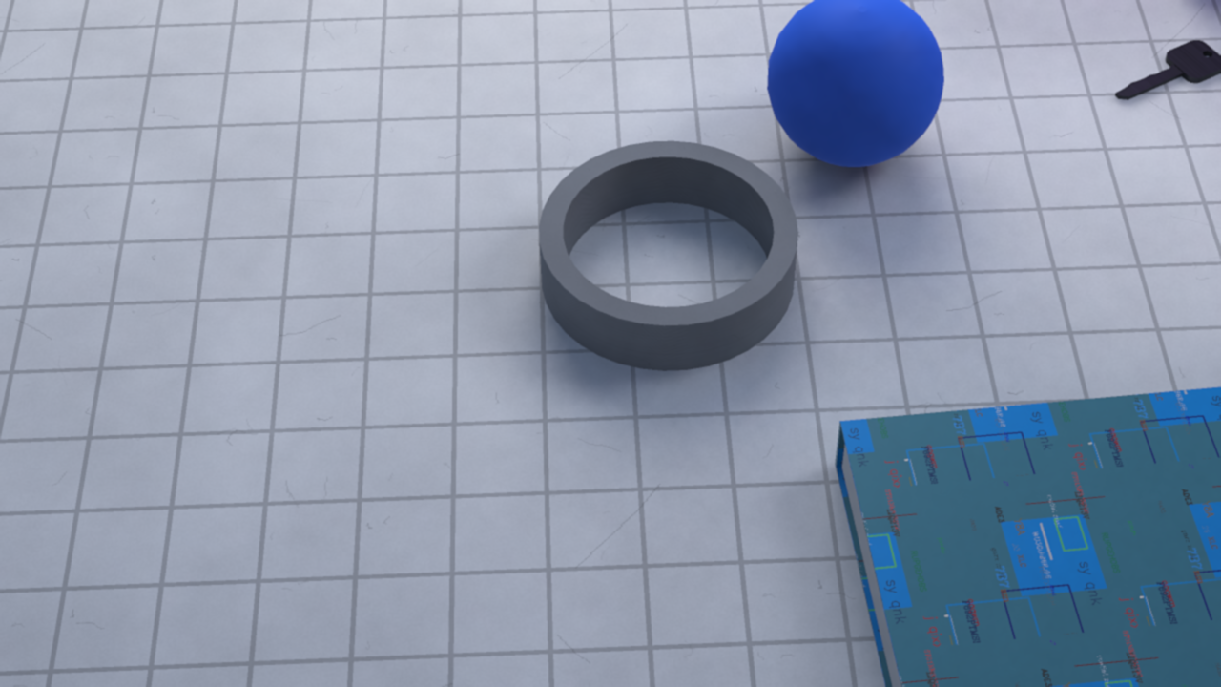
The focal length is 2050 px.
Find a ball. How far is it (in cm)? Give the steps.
Location: (855, 80)
Endpoints: (767, 83), (943, 83)
Size in the image = 943 - 767 = 176 px
True size: about 6.5 cm
Distance = focal length * true size / size in the image = 2050 * 6.5 / 176 = 75.7 cm
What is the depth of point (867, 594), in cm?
66.2
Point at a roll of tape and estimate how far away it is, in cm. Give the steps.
Location: (673, 325)
Endpoints: (540, 256), (796, 256)
Size in the image = 796 - 540 = 256 px
True size: about 9.1 cm
Distance = focal length * true size / size in the image = 2050 * 9.1 / 256 = 72.9 cm
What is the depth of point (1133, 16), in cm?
85.3
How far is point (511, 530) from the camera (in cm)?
68.2
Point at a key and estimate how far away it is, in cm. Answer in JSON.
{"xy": [1180, 65], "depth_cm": 82.8}
